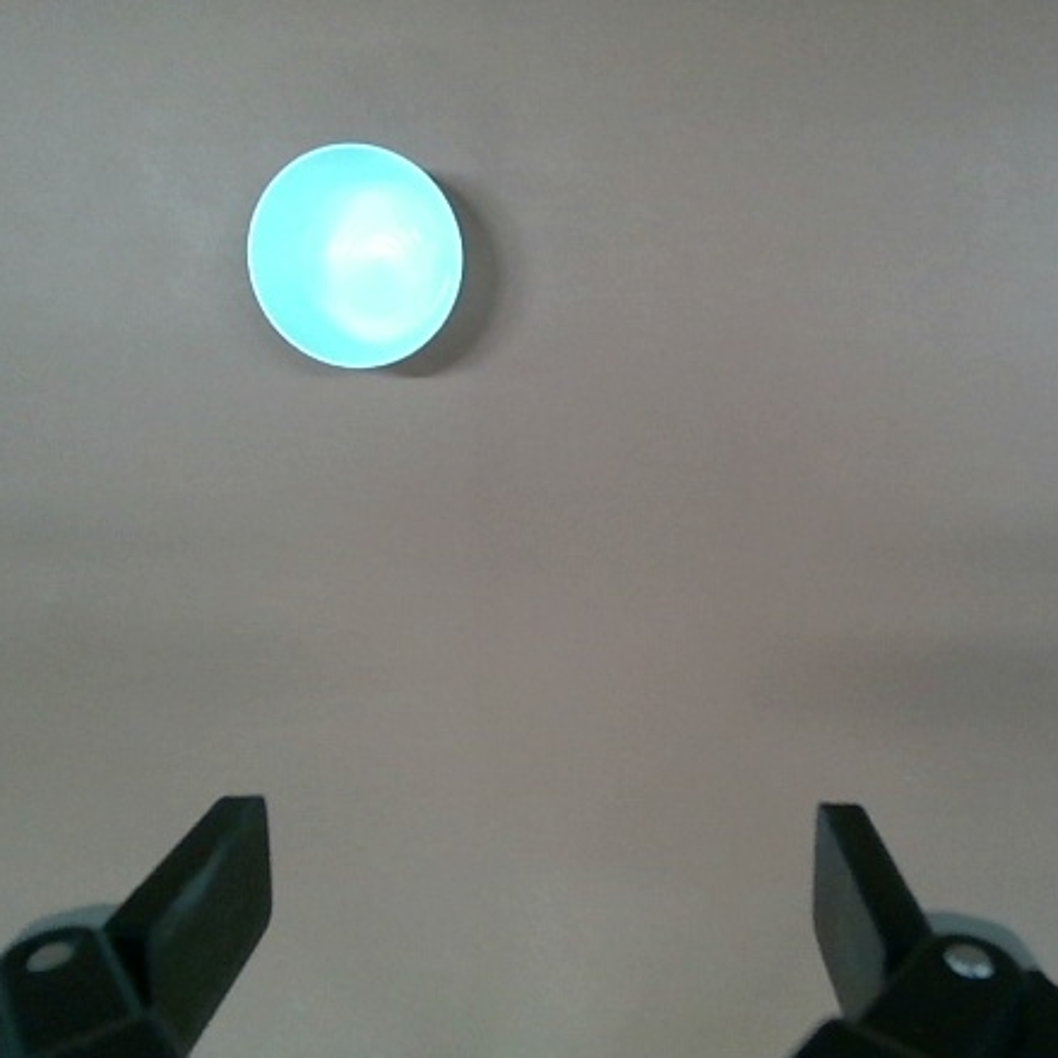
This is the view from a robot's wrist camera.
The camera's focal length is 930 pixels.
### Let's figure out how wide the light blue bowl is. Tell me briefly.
Roughly 118 mm.

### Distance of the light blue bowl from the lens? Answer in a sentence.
The depth is 543 mm.

